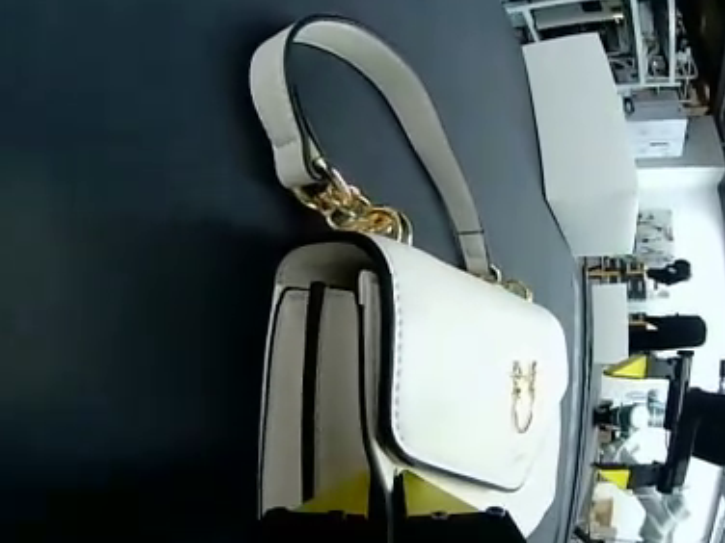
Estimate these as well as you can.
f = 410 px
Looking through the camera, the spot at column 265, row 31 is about 13.4 cm away.
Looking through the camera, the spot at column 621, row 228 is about 59.0 cm away.
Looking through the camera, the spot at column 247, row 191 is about 12.5 cm away.
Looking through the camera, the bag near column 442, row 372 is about 12.2 cm away.
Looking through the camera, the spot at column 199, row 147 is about 11.1 cm away.
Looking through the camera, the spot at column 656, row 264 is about 420.7 cm away.
